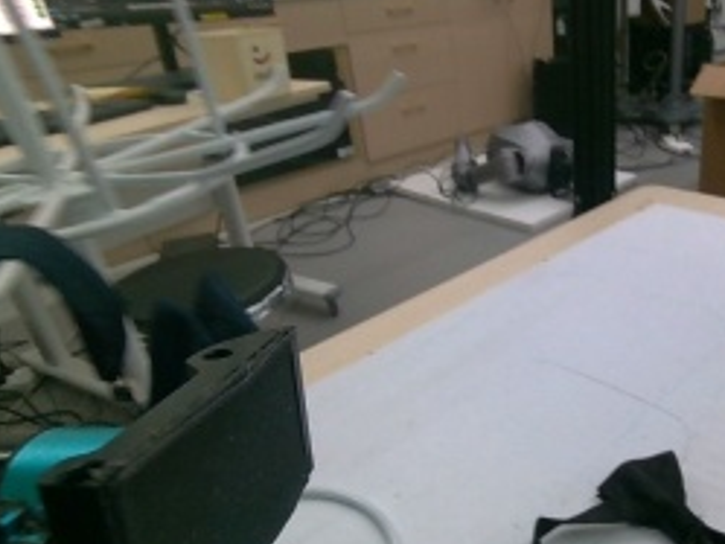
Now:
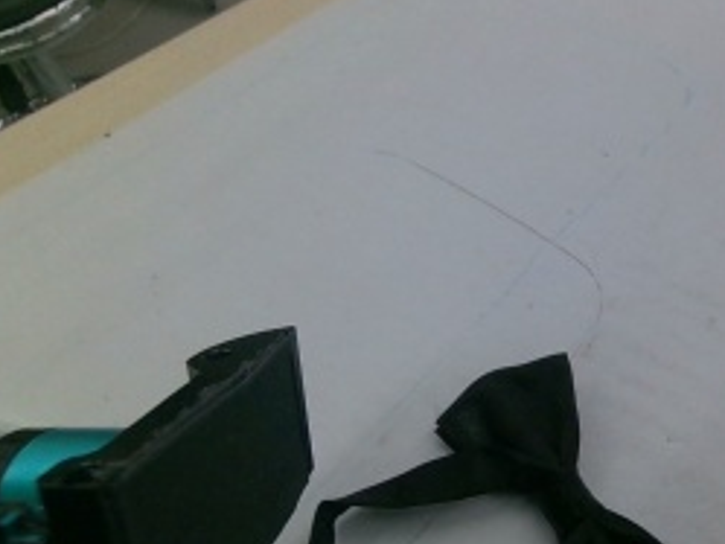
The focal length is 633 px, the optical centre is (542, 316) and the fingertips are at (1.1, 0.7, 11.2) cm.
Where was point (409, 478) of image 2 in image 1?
[583, 515]
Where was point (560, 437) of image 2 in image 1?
[675, 489]
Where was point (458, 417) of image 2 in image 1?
[610, 484]
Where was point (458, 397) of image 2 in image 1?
[608, 475]
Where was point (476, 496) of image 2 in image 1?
[625, 522]
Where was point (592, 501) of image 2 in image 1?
[698, 518]
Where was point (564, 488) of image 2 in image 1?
[680, 512]
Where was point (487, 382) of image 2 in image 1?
[626, 466]
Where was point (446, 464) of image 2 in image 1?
[605, 507]
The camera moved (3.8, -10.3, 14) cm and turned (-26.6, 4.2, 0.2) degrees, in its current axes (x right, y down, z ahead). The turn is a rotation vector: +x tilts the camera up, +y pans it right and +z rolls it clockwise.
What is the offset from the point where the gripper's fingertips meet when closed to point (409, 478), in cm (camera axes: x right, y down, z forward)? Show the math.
Match in image 1: (583, 515)
Lens distortion: small
Without the rotation = (583, 515) rotated by (26.6, -4.2, -0.2) degrees = (535, 214)
Shift in y = 214 - 478 = -264 px
Pixels from centre = 214 - 316 = -102 px
Depth = (focal length * move down - pixels from centre * move ahead) / shift = (633 * (-10.3) - (-102) * 14) / (-264) = (-6519.9 - (-1428)) / (-264) = -5091.9 / (-264) = 19.3 cm
Right of the camera = (x - centre x) * depth / focal length = (409 - 542) * 19.3 / 633 = -4.1 cm
Down from the camera = (y - centre y) * depth / focal length = (478 - 316) * 19.3 / 633 = 4.9 cm
Offset = (right, down, depth) - fingertips = (-4.1, 4.9, 19.3) - (1.1, 0.7, 11.2) = (-5.2, 4.2, 8.1) cm
Between the fingers? no
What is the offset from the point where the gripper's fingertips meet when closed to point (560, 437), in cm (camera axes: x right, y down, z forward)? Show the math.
Match in image 1: (675, 489)
Lens distortion: small
Without the rotation = (675, 489) rotated by (26.6, -4.2, -0.2) degrees = (625, 189)
Shift in y = 189 - 437 = -248 px
Pixels from centre = 189 - 316 = -127 px
Depth = (focal length * move down - pixels from centre * move ahead) / shift = (633 * (-10.3) - (-127) * 14) / (-248) = (-6519.9 - (-1778)) / (-248) = -4741.9 / (-248) = 19.1 cm
Right of the camera = (x - centre x) * depth / focal length = (560 - 542) * 19.1 / 633 = 0.5 cm
Down from the camera = (y - centre y) * depth / focal length = (437 - 316) * 19.1 / 633 = 3.7 cm
Offset = (right, down, depth) - fingertips = (0.5, 3.7, 19.1) - (1.1, 0.7, 11.2) = (-0.6, 3.0, 7.9) cm
Between the fingers? no
